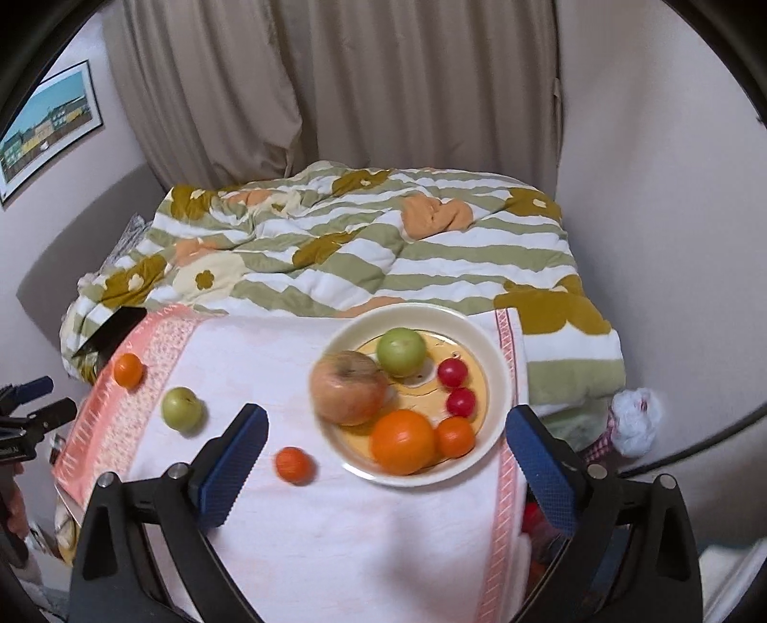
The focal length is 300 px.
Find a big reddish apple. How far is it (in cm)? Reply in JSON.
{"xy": [349, 393], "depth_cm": 23.4}
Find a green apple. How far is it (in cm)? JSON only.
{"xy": [402, 351], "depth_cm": 27.9}
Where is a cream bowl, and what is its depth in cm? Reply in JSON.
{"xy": [499, 369], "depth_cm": 27.2}
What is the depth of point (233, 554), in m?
0.198
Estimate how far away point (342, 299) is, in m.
0.644
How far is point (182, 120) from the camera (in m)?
0.951
